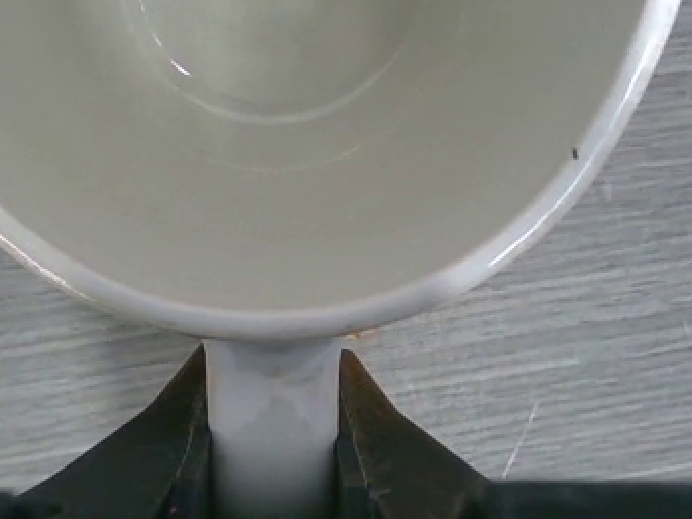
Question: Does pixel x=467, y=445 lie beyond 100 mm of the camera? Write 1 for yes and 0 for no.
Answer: 1

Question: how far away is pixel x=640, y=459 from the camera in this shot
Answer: 200 mm

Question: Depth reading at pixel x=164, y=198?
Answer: 107 mm

